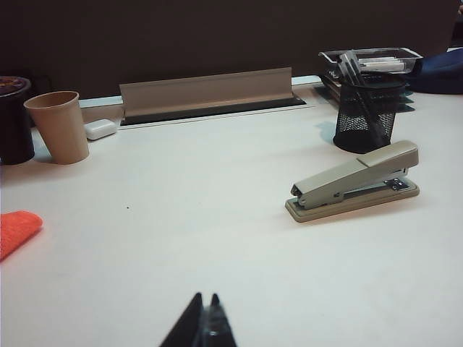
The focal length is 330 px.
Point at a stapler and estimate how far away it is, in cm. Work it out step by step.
Pixel: (372, 180)
Edges: (293, 195), (408, 168)
Span in the image = √((408 − 293)² + (195 − 168)²) = 118 px
True span ≈ 13.3 cm
Depth = focal length × true span / span in the image = 330 × 13.3 / 118 = 37.2 cm
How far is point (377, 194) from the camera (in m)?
0.378
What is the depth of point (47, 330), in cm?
26.2
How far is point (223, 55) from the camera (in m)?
0.722
